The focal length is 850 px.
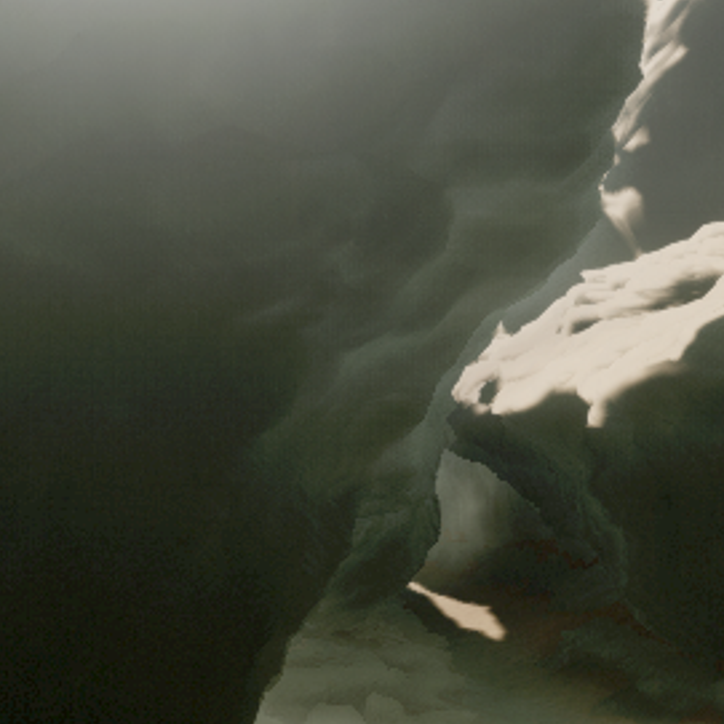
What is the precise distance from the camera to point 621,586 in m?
31.4

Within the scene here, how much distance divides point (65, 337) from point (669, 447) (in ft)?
60.0

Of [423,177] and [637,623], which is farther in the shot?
[637,623]

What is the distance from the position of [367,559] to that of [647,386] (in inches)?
368

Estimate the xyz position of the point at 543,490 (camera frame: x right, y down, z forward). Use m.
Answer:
(8.22, 6.06, 41.35)

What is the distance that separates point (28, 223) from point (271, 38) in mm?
4388

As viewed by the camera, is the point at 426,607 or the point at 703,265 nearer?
the point at 703,265

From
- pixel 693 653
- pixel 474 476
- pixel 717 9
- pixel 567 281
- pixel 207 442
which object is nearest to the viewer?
pixel 207 442

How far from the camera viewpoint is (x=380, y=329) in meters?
14.3

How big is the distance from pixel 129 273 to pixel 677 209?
4827 cm

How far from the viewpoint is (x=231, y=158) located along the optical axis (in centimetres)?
1140

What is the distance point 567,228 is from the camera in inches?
622

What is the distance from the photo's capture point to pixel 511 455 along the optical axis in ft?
124

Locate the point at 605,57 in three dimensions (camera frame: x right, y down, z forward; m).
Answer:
(3.28, -4.22, 12.74)

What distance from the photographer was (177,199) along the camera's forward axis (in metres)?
11.7

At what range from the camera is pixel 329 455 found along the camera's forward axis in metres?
15.9

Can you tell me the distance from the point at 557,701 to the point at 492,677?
3.20 metres

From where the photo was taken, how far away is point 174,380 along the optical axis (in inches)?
461

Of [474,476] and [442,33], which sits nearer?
[442,33]

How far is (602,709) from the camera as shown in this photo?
26604 mm

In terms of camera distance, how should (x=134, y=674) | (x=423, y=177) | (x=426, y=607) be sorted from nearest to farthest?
(x=134, y=674) < (x=423, y=177) < (x=426, y=607)

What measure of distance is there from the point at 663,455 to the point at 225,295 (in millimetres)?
16945

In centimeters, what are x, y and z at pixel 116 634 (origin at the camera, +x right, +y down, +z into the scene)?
(-314, 347, 1039)
